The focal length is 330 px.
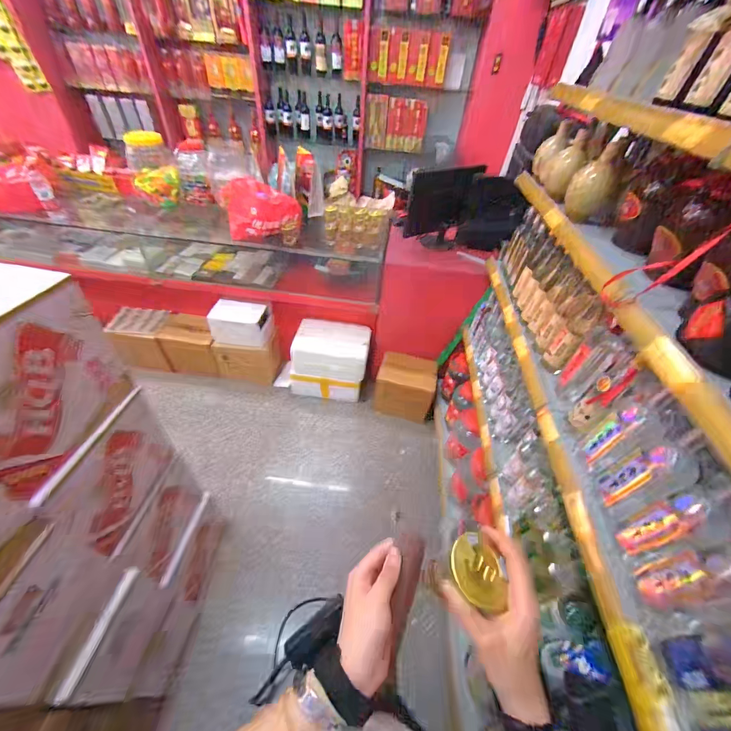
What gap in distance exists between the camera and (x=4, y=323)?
0.520 meters

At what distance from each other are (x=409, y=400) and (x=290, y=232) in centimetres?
107.9

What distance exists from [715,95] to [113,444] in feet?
4.251

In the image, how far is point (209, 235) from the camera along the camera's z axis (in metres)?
2.069

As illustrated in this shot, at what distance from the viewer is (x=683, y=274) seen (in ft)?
1.860

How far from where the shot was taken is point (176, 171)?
5.511 ft

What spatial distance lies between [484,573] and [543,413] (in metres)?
0.623

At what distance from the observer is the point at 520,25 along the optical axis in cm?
191.5

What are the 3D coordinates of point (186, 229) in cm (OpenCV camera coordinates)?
(-107.2, -81.4, 194.5)

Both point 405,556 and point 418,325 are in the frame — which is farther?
point 418,325

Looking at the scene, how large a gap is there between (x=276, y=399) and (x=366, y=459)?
685mm

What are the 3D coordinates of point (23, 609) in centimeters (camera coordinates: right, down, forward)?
(-57.0, 40.8, 54.3)

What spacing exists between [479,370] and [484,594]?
1.173 metres

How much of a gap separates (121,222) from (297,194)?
1346mm

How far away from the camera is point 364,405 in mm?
1859

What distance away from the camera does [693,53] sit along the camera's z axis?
0.549 meters

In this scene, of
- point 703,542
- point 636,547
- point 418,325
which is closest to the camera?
point 703,542

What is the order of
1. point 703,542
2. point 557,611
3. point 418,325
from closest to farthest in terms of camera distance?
point 703,542, point 557,611, point 418,325

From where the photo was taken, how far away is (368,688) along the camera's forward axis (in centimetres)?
28.9

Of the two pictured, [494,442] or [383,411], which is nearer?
[494,442]

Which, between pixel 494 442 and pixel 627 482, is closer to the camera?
pixel 627 482

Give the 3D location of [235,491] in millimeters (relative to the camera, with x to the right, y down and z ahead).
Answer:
(-632, 611, 1577)

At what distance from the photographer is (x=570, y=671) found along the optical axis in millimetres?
652
